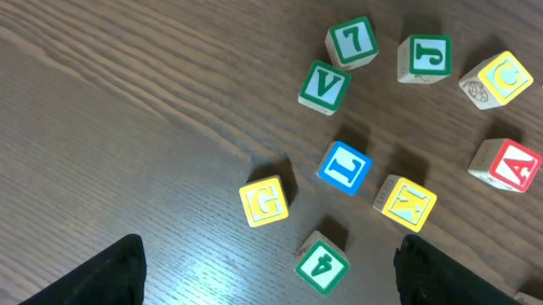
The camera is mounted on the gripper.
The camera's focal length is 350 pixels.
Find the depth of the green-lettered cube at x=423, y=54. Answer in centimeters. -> 25.4 cm
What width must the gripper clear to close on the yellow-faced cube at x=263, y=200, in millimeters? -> 31 mm
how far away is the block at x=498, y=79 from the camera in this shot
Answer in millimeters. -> 249 mm
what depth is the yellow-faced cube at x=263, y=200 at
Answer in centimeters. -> 25.5 cm
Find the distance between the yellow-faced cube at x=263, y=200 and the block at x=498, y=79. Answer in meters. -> 0.191 m
